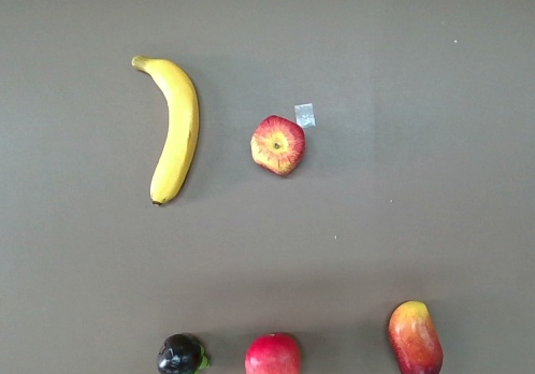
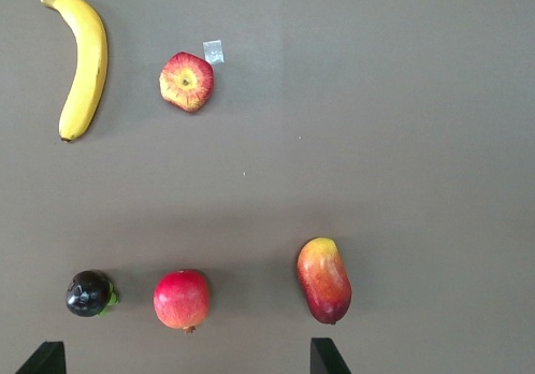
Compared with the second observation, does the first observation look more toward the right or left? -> left
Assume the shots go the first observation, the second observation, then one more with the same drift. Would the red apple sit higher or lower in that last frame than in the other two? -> higher
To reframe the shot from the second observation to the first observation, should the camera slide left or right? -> left
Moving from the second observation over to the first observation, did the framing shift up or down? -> up
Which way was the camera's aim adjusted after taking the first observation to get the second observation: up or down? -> down
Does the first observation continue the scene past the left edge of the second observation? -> yes
